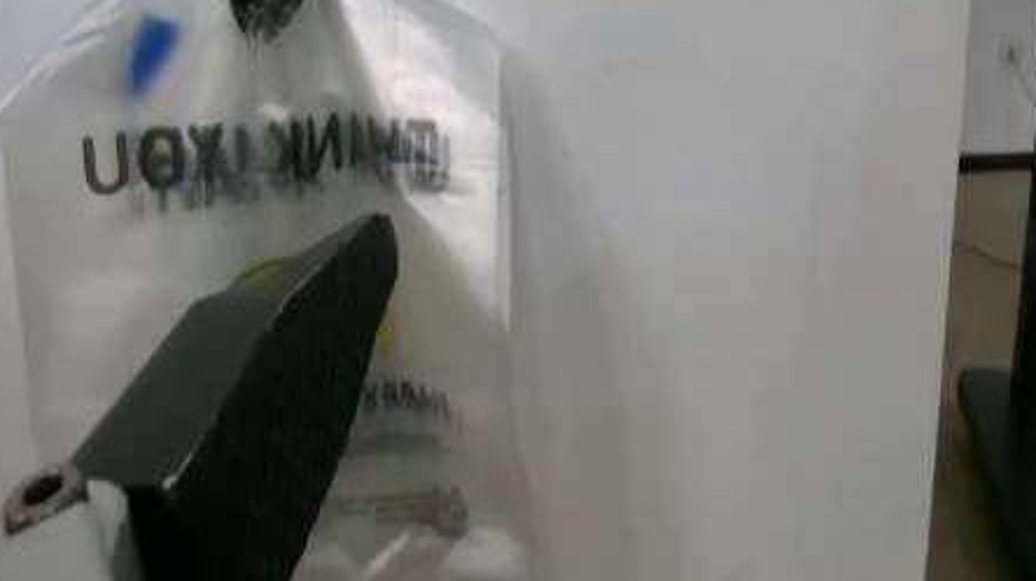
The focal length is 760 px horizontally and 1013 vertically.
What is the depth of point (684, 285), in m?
0.562
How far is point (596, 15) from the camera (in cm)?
52.8
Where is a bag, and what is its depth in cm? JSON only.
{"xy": [250, 96], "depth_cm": 47.8}
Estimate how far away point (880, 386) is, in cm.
59.4
